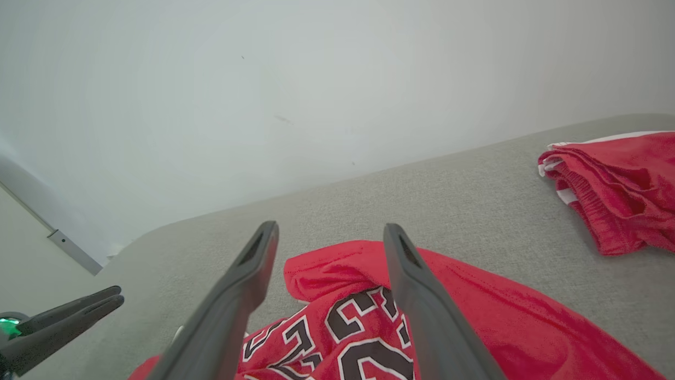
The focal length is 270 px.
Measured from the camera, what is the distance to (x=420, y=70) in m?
0.585

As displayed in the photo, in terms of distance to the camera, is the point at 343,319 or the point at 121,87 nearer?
the point at 343,319

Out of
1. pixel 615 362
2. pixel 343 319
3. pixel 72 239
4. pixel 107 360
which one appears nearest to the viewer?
pixel 615 362

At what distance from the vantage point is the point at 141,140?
79.6cm

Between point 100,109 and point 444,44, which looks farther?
point 100,109

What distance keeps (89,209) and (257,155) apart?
0.816m

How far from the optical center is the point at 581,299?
0.617 feet

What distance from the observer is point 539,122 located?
0.613 metres

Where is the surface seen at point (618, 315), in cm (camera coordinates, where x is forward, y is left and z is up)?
(17.4, -18.9, -8.4)

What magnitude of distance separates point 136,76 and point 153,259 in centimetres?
50.8

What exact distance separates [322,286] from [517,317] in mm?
142

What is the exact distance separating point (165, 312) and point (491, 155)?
0.482 metres

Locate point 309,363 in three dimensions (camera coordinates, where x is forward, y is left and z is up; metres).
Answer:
(0.201, 0.022, -0.132)

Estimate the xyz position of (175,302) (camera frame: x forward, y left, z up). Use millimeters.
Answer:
(340, 210, -147)

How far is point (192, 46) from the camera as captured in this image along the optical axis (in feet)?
2.035

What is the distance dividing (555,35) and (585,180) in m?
0.471

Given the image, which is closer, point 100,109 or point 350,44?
point 350,44

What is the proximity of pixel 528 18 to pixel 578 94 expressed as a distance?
0.674ft

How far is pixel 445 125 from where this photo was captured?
2.123ft

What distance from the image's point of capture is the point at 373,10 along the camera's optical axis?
535 mm

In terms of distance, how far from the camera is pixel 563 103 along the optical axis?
1.912ft

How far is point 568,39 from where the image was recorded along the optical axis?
51.3 cm

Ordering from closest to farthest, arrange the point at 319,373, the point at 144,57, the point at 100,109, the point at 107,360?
the point at 319,373 → the point at 107,360 → the point at 144,57 → the point at 100,109
